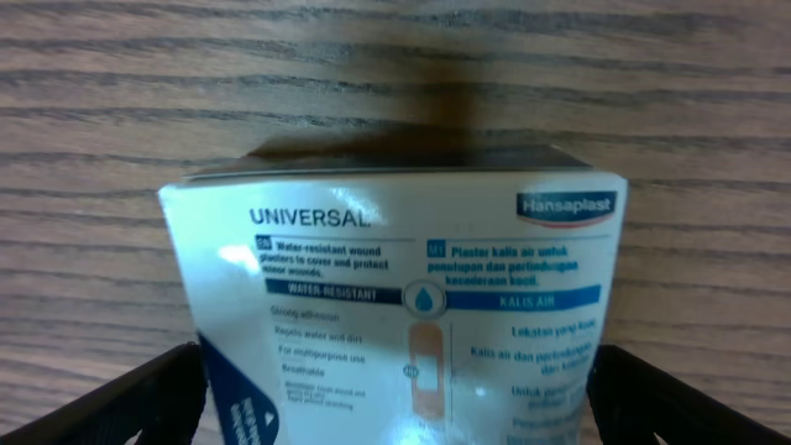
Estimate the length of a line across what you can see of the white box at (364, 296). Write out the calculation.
Physical size ~ 7.9 cm
Edge pixels: (188, 296), (607, 296)
Size in pixels = 607 - 188 = 419 px
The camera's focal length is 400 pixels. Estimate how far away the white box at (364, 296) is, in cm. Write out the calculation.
Depth = focal length * physical size / size in pixels = 400 * 7.9 / 419 = 7.5 cm
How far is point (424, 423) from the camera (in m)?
0.083
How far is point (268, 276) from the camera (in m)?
0.076
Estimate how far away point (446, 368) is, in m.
0.078
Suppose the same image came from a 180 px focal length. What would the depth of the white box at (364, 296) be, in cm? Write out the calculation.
Depth = focal length * physical size / size in pixels = 180 * 7.9 / 419 = 3.4 cm
